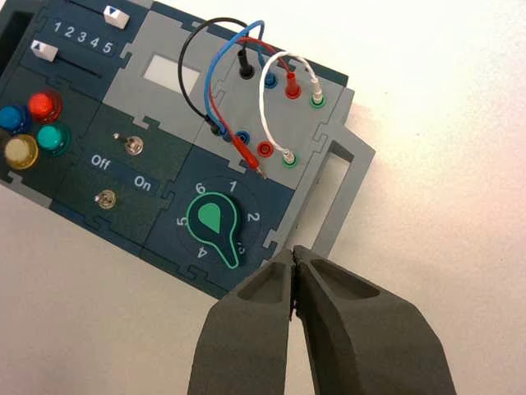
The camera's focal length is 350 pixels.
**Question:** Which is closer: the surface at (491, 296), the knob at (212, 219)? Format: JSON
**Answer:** {"answer": "knob at (212, 219)"}

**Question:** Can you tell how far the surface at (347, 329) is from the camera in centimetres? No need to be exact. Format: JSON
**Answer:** {"answer_cm": 7}

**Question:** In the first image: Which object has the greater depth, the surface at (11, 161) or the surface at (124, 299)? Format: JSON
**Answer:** {"answer": "surface at (124, 299)"}

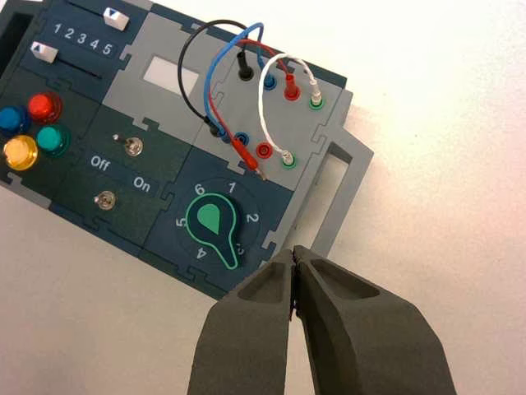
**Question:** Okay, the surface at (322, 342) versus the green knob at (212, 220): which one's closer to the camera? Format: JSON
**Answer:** {"answer": "surface at (322, 342)"}

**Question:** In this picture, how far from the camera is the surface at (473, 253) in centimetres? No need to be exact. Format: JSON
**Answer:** {"answer_cm": 34}

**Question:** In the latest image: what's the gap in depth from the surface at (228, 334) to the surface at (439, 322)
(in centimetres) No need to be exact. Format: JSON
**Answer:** {"answer_cm": 27}

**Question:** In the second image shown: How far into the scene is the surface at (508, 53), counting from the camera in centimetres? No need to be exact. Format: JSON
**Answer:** {"answer_cm": 36}

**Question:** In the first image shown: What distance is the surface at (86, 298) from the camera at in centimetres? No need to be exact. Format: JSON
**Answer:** {"answer_cm": 40}

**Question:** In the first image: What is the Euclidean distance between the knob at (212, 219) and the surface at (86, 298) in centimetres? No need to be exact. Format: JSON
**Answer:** {"answer_cm": 22}

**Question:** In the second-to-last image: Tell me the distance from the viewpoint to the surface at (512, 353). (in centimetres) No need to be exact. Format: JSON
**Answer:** {"answer_cm": 33}

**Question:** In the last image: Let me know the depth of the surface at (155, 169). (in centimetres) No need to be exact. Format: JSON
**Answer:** {"answer_cm": 32}

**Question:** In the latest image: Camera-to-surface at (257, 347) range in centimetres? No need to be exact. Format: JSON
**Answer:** {"answer_cm": 7}

